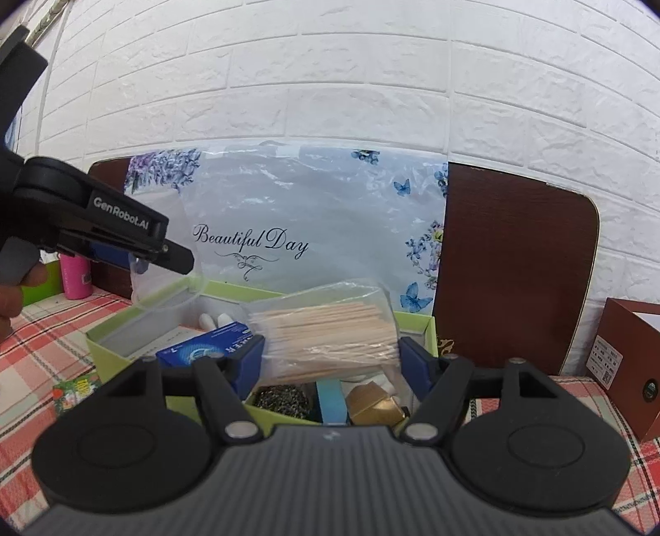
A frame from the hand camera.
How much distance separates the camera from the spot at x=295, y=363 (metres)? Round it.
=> Around 0.13 m
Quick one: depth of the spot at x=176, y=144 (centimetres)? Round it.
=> Around 41 cm
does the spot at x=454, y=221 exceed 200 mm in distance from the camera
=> Yes
